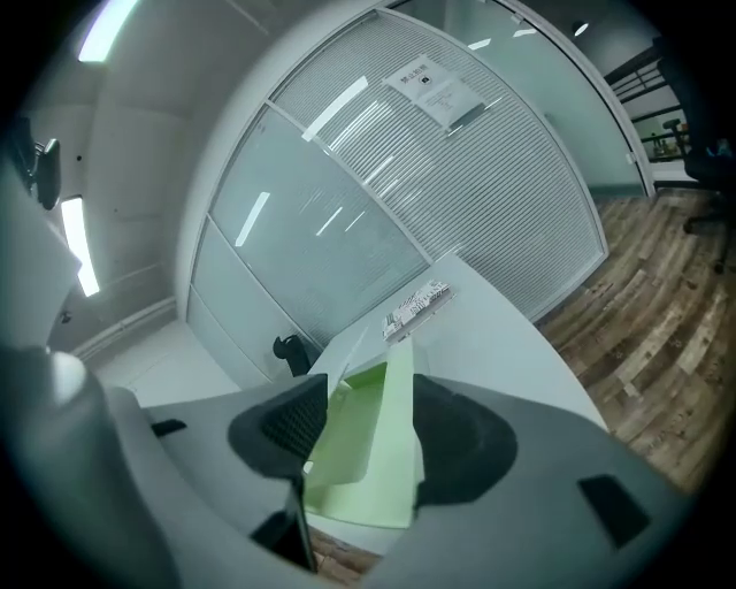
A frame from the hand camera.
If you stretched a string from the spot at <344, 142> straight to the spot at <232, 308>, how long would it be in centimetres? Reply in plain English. Approximately 178.8 cm.
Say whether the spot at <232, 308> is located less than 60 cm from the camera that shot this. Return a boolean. false
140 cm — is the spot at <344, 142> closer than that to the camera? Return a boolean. true
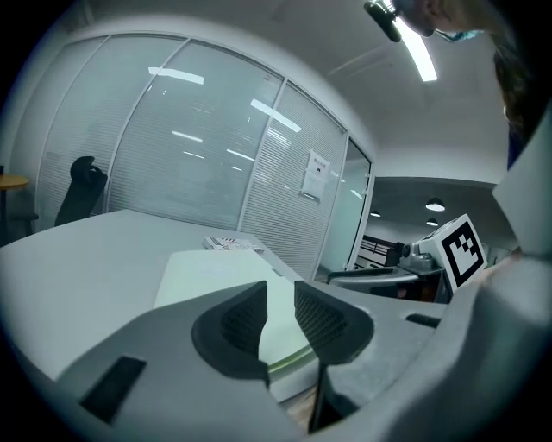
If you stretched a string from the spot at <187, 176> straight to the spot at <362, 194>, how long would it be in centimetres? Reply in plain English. Approximately 254.6 cm.
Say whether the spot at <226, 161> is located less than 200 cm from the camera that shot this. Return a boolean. true
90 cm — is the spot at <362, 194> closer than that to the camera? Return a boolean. false
